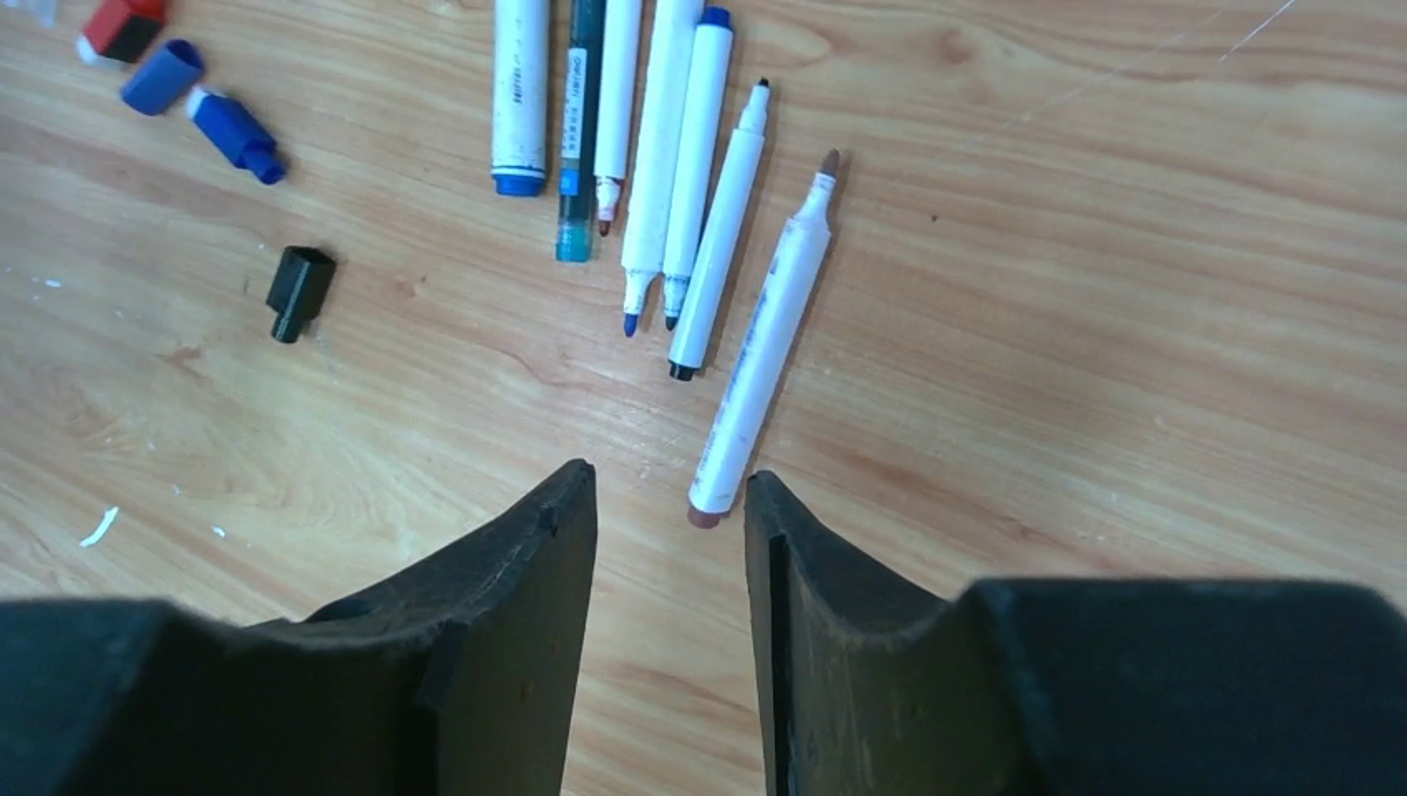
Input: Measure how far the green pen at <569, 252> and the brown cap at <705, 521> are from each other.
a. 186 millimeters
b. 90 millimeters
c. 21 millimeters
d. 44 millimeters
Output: b
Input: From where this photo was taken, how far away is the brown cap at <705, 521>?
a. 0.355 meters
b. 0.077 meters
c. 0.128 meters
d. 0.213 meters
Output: d
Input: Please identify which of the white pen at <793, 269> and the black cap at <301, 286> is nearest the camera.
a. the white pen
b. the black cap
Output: a
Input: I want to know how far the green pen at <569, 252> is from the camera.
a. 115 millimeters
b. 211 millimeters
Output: b
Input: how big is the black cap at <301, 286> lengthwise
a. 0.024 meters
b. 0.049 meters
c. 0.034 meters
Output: c
